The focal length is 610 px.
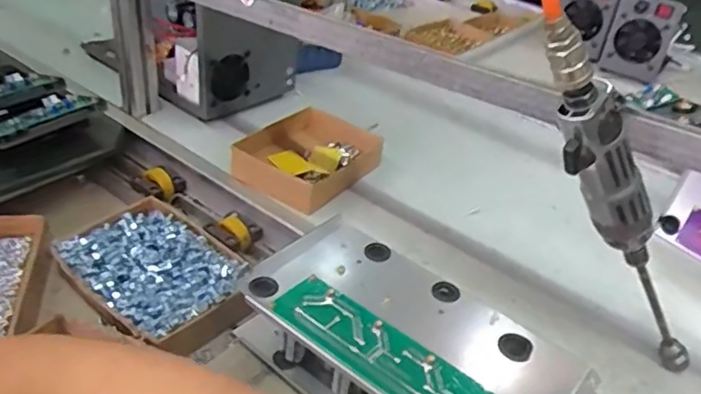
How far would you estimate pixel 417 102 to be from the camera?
41.73 inches

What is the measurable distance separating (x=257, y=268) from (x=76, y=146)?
38.3 cm

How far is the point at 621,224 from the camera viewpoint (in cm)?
44.8

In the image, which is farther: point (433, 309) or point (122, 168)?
point (122, 168)

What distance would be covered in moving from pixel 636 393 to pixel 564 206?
304 millimetres

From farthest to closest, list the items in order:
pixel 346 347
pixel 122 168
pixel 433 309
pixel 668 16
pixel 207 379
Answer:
pixel 668 16 > pixel 122 168 > pixel 433 309 > pixel 346 347 > pixel 207 379

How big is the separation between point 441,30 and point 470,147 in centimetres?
65.7

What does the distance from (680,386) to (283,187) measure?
48.7 cm

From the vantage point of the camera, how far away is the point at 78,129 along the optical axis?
788 mm

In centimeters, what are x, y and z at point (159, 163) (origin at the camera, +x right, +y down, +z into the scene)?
(-26.2, -4.6, 83.9)

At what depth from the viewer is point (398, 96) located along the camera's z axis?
1.080 meters

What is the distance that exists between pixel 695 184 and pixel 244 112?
2.051 ft

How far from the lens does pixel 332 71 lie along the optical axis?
112.8 centimetres

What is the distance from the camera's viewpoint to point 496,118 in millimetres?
1027

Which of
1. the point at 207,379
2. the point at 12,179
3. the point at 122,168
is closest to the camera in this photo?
the point at 207,379

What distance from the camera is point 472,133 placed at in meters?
0.983

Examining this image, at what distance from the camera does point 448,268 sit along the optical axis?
2.316 ft

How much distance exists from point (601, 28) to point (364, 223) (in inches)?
33.28

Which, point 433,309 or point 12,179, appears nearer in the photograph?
point 433,309

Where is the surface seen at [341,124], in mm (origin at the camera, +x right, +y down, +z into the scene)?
(-12, -103, 868)

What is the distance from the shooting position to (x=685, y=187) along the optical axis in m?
0.762

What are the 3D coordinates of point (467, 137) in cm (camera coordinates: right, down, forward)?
(18.7, -9.5, 97.4)
